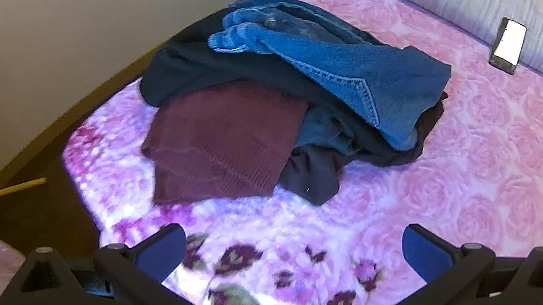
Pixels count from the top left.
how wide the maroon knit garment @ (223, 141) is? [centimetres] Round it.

About 16 centimetres

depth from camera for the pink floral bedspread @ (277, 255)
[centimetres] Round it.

About 44 centimetres

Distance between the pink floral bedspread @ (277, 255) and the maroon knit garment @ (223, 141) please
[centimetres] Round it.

About 17 centimetres

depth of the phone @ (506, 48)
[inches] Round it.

About 29 inches

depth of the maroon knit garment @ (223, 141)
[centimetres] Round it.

About 42 centimetres

